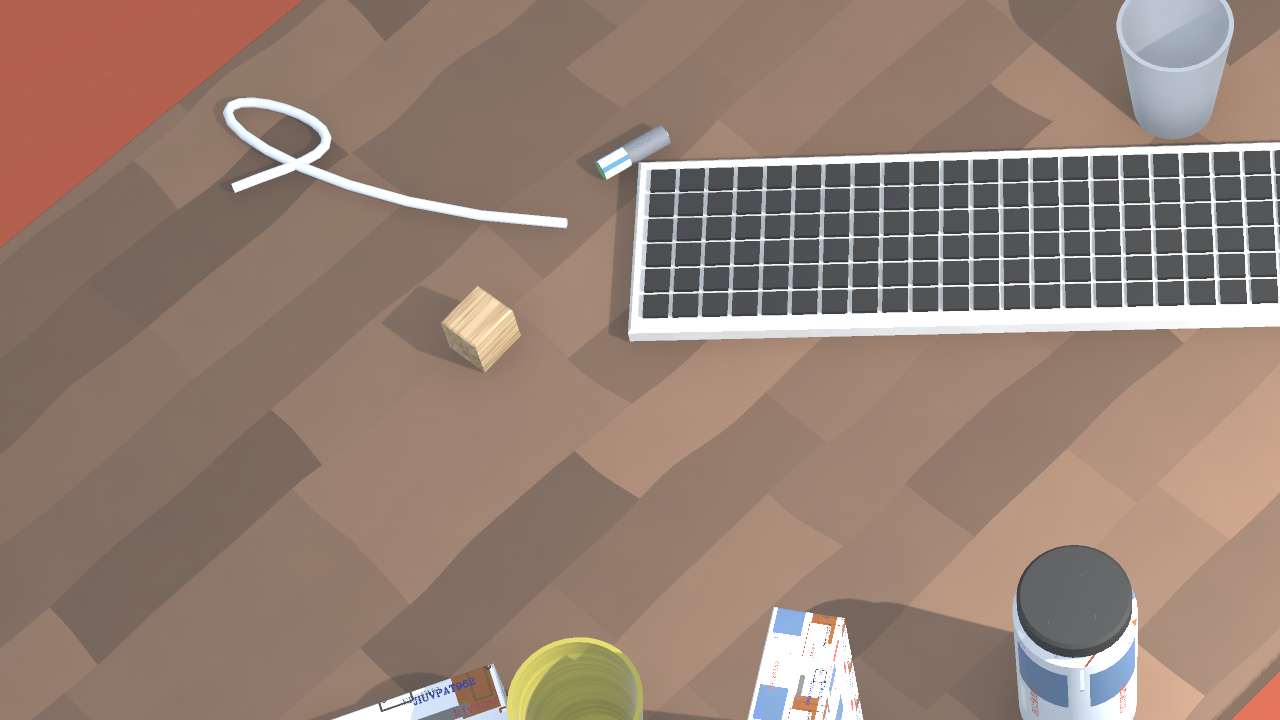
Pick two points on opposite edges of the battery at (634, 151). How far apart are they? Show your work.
Actual size: about 5.2 cm
Opposite edges: (599, 171), (667, 133)
Apparent size = sqrt((667 - 599)^2 + (171 - 133)^2) = 78 px
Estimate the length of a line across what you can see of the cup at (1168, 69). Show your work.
Actual size: about 6.0 cm
Opposite edges: (1125, 69), (1222, 69)
Apparent size = 1222 - 1125 = 97 px
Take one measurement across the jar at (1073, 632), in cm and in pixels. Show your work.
Actual size: about 6.6 cm
Opposite edges: (1014, 632), (1136, 632)
Apparent size = 1136 - 1014 = 122 px
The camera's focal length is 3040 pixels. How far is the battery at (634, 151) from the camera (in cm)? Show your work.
Depth = focal length * actual size / apparent size = 3040 * 5.2 / 78 = 202.7 cm
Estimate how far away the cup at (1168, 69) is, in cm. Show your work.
Depth = focal length * actual size / apparent size = 3040 * 6.0 / 97 = 188.0 cm
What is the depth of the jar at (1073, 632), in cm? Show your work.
Depth = focal length * actual size / apparent size = 3040 * 6.6 / 122 = 164.5 cm
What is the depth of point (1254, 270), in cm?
188.7
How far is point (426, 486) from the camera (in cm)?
191.0
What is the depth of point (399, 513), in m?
1.903
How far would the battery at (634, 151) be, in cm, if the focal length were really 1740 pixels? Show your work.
Depth = focal length * actual size / apparent size = 1740 * 5.2 / 78 = 116.0 cm
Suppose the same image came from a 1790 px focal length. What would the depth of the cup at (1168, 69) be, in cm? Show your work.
Depth = focal length * actual size / apparent size = 1790 * 6.0 / 97 = 110.7 cm
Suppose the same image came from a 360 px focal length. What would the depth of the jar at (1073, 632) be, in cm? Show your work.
Depth = focal length * actual size / apparent size = 360 * 6.6 / 122 = 19.5 cm
